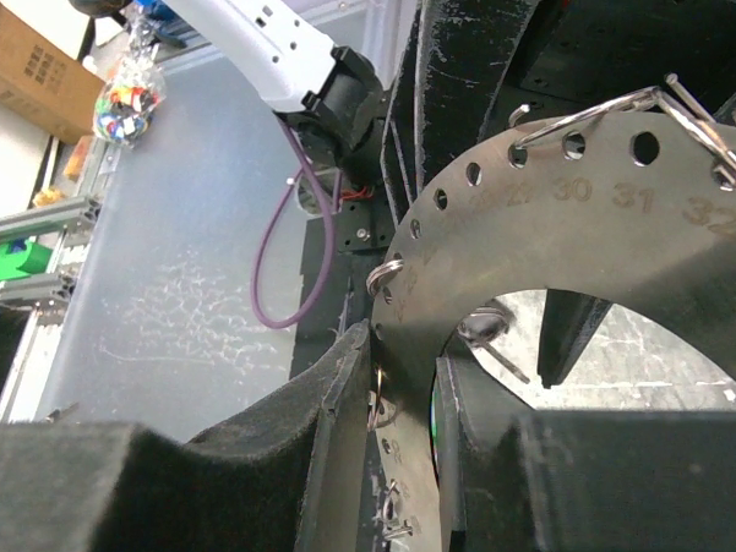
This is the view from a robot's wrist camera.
Q: Looking at this photo, is the surface at column 129, row 402 farther from the camera than the surface at column 413, row 91?
A: Yes.
Q: the camera and the surface at column 622, row 123 less than 2 inches apart?
A: No.
Q: From the camera's point of view, which is nearer: the surface at column 88, row 114 or the surface at column 366, row 509?
A: surface at column 366, row 509
Q: Could you estimate how far the surface at column 639, row 340 is from the camera (inches)? Number only.
A: 15.2
Q: What is the distance between the camera and the surface at column 339, row 440 (inches)? Number only.
A: 3.9
Q: Distance between the surface at column 88, row 114 and the surface at column 639, row 340 please
Report lengths in inches. Number only.
A: 110.0
